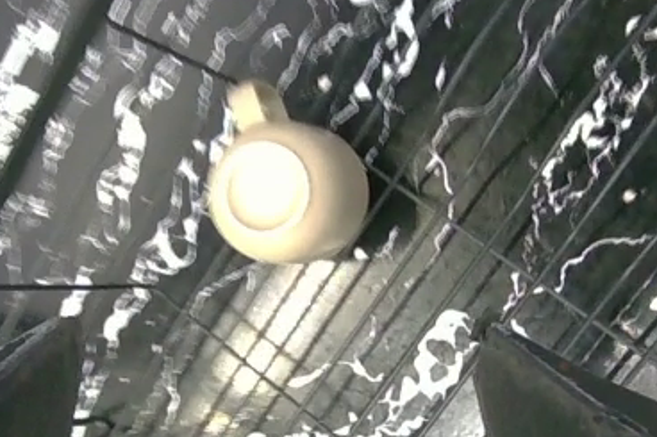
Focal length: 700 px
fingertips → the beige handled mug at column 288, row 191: 14.2 centimetres.
